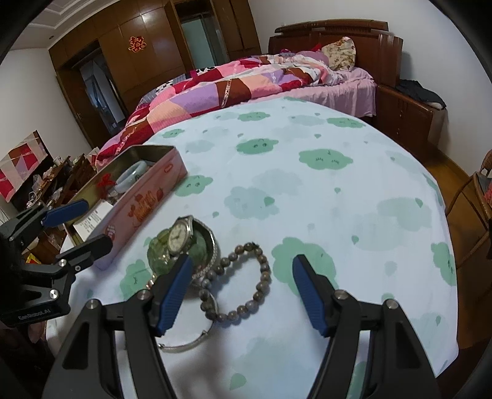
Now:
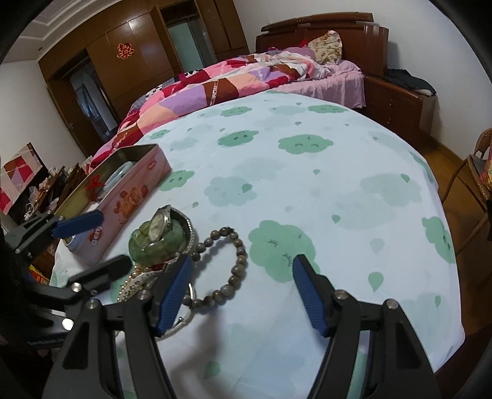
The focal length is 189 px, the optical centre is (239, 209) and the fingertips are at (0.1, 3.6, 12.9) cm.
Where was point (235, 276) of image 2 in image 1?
[259, 292]
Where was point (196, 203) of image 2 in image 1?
[216, 213]
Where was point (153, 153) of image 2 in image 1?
[170, 156]
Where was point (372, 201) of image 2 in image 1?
[388, 224]
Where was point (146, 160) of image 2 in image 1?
[162, 163]
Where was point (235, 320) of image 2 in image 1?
[258, 334]
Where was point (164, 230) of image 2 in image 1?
[186, 241]
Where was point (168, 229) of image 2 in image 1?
[192, 241]
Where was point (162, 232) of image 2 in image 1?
[184, 243]
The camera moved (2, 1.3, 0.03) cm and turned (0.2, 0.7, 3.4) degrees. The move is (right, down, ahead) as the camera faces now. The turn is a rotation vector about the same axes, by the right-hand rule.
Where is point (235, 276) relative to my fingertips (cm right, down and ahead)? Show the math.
Match in image 1: (259, 292)
Lens distortion: too large to triangulate
Estimated depth ≈ 13.0 cm
Right of the camera ≈ -0.4 cm
Down from the camera ≈ 4.8 cm
From the fingertips = (right, down, depth) - fingertips = (-0.4, 4.8, 13.0) - (0.1, 3.6, 12.9) = (-0.5, 1.2, 0.1) cm
Would the fingertips close on that exact spot? maybe
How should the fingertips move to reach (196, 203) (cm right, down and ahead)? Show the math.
Match in image 1: (216, 213)
Lens distortion: too large to triangulate
Estimated depth ≈ 20.3 cm
Right of the camera ≈ -4.8 cm
Down from the camera ≈ -0.6 cm
From the fingertips = (right, down, depth) - fingertips = (-4.8, -0.6, 20.3) - (0.1, 3.6, 12.9) = (-4.9, -4.2, 7.4) cm
Would the fingertips close on that exact spot? no
